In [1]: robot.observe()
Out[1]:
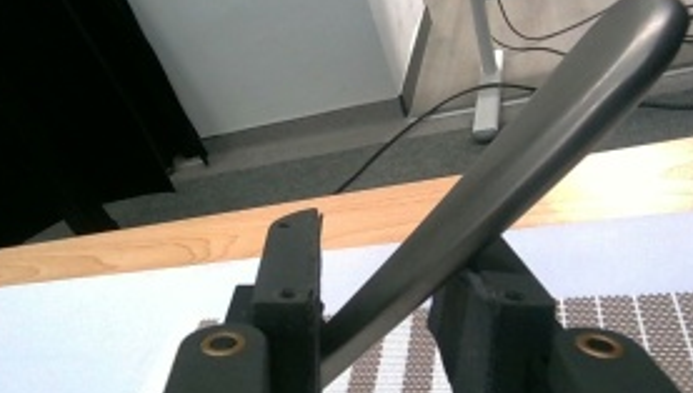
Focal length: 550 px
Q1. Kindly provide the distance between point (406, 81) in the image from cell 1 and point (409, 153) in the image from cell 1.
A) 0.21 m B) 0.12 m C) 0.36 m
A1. C

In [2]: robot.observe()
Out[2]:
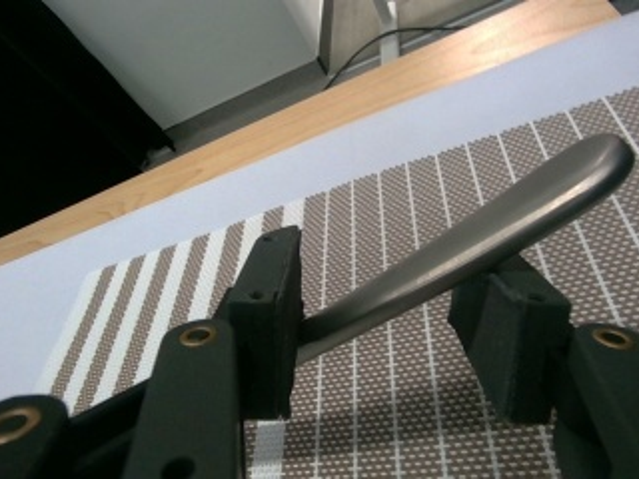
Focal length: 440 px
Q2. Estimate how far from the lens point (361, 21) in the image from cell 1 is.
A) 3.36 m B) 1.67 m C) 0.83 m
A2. B

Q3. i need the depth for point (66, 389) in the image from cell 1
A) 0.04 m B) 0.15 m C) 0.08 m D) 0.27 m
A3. D

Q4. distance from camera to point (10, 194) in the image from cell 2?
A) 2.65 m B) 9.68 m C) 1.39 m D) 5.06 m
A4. C

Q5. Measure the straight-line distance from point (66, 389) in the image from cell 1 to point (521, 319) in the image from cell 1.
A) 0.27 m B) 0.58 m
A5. A

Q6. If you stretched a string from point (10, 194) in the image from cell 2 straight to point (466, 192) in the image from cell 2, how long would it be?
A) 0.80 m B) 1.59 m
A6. B

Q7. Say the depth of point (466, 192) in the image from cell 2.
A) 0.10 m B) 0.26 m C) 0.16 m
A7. C

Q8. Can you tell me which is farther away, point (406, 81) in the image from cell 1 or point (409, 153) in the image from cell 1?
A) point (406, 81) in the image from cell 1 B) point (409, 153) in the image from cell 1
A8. A

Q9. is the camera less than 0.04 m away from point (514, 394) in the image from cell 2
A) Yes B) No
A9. B

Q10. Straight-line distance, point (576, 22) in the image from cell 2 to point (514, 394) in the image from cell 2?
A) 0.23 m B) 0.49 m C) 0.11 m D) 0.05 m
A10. A

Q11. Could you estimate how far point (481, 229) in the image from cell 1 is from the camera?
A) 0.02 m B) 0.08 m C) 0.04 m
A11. B

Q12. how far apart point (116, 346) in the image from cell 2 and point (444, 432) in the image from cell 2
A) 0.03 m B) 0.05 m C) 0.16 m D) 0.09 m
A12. C

